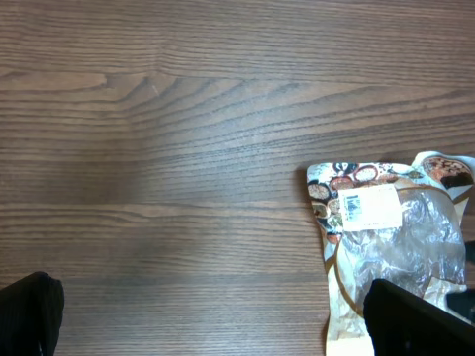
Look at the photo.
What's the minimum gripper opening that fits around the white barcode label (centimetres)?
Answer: about 5.1 centimetres
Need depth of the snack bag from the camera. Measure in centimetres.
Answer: about 28.6 centimetres
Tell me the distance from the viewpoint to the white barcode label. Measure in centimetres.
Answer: about 28.8 centimetres
